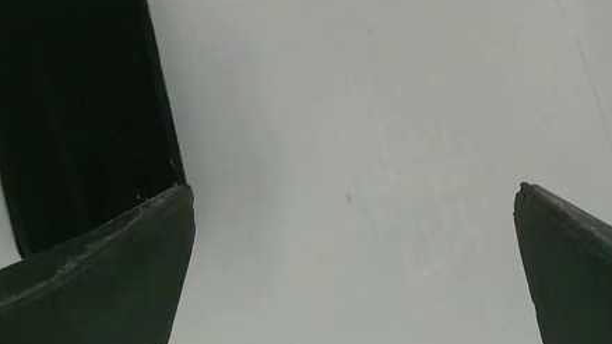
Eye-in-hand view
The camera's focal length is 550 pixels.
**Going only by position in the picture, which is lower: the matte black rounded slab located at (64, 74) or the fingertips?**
The fingertips

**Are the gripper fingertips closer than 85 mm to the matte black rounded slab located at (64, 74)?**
No

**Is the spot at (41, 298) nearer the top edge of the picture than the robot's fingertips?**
No

